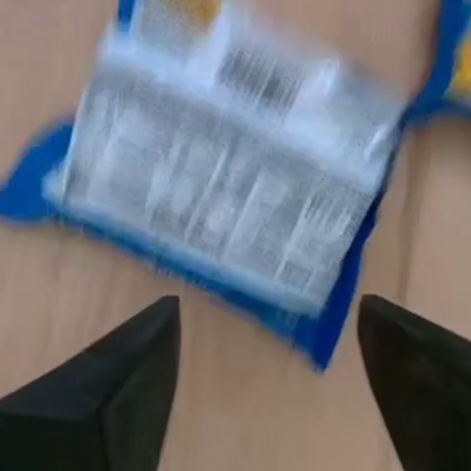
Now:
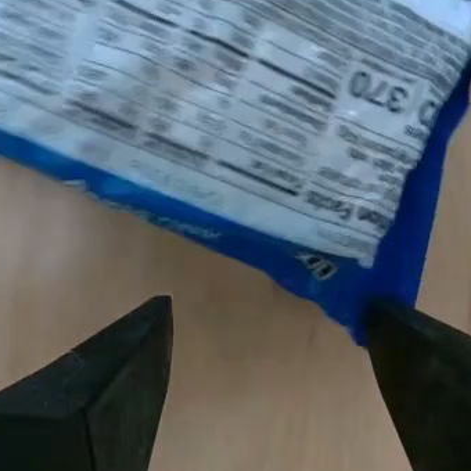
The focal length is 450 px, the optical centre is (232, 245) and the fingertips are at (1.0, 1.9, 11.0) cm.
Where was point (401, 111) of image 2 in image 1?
[333, 229]
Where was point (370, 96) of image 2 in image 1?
[316, 220]
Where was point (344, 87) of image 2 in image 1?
[301, 214]
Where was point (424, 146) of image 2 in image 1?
[348, 249]
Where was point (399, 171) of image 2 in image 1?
[334, 263]
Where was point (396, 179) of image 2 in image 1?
[332, 268]
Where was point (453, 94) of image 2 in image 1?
[364, 221]
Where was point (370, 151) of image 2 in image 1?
[316, 251]
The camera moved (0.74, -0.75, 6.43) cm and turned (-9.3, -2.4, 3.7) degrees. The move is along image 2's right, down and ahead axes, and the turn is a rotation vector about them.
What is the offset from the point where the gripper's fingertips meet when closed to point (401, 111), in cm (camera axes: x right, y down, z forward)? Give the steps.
Same point in image 1: (333, 229)
Lens distortion: small
With the camera's turn undone = (333, 229) rotated by (9.3, 2.4, -3.7) degrees = (352, 147)
Parallax in x = 352 − 401 = -49 px
Pixels from centre = 352 − 232 = 120 px
Depth = (focal length × move right − pixels from centre × move ahead) ÷ parallax = (450 × 0.74 − 120 × 6.43) ÷ (-49) = (333 − 771.6) ÷ (-49) = -438.6 ÷ (-49) = 9.0 cm
Right of the camera = (x − centre x) × depth ÷ focal length = (401 − 232) × 9.0 ÷ 450 = 3.4 cm
Down from the camera = (y − centre y) × depth ÷ focal length = (111 − 245) × 9.0 ÷ 450 = -2.7 cm
From the fingertips = (right, down, depth) − fingertips = (3.4, -2.7, 9.0) − (1.0, 1.9, 11.0) = (2.4, -4.6, -2.0) cm
If I closed now, would that point be between the fingertips? no
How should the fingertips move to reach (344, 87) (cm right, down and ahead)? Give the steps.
Same point in image 1: (301, 214)
Lens distortion: small
With the camera's turn undone = (301, 214) rotated by (9.3, 2.4, -3.7) degrees = (318, 133)
Parallax in y = 133 − 87 = 46 px
Pixels from centre = 133 − 245 = -112 px
Depth = (focal length × move down − pixels from centre × move ahead) ÷ parallax = (450 × (-0.75) − (-112) × 6.43) ÷ 46 = (-337.5 − (-720.16)) ÷ 46 = 382.66 ÷ 46 = 8.3 cm
Right of the camera = (x − centre x) × depth ÷ focal length = (344 − 232) × 8.3 ÷ 450 = 2.1 cm
Down from the camera = (y − centre y) × depth ÷ focal length = (87 − 245) × 8.3 ÷ 450 = -2.9 cm
From the fingertips = (right, down, depth) − fingertips = (2.1, -2.9, 8.3) − (1.0, 1.9, 11.0) = (1.1, -4.8, -2.7) cm
If I closed now, would that point be between the fingertips? no
